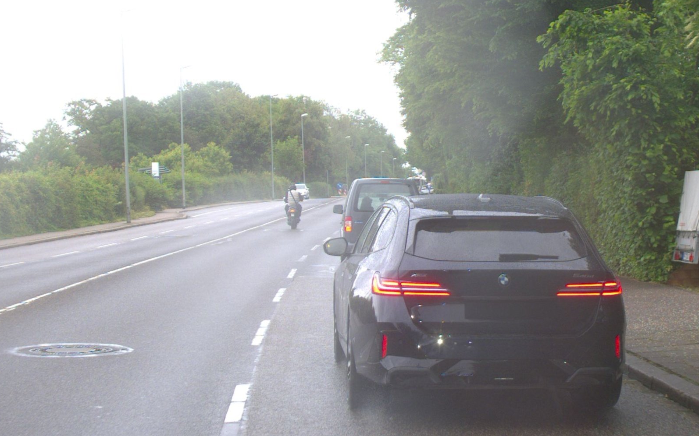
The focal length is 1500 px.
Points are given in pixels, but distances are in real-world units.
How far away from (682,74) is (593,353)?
13075mm

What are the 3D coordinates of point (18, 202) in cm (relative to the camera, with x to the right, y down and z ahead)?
(-1170, -57, 5327)

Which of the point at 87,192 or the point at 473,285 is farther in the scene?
the point at 87,192

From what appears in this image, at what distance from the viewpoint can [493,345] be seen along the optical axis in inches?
358

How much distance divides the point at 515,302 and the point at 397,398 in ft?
3.03

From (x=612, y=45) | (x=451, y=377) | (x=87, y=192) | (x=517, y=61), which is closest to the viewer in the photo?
(x=451, y=377)

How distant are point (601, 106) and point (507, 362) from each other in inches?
578

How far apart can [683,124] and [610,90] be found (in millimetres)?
1227

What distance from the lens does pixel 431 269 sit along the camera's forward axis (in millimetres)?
9172

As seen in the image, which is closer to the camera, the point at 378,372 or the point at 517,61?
the point at 378,372

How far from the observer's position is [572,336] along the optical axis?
9.14m

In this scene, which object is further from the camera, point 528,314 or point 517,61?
point 517,61

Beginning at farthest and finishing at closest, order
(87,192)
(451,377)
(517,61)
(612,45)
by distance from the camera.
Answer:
1. (87,192)
2. (517,61)
3. (612,45)
4. (451,377)

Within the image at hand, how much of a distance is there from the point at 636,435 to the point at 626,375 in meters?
0.37

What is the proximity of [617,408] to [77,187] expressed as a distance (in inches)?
2155

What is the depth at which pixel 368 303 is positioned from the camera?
29.9ft

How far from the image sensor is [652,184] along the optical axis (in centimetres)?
2208

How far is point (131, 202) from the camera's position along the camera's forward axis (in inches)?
2986

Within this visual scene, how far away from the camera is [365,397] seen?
9098mm

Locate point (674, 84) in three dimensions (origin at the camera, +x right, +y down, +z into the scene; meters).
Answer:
(4.82, -1.97, 22.27)

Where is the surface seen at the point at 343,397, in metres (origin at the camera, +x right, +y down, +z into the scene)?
(-0.03, 1.08, 9.13)

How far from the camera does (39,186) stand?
57.2 m

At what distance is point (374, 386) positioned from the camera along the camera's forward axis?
29.8 ft
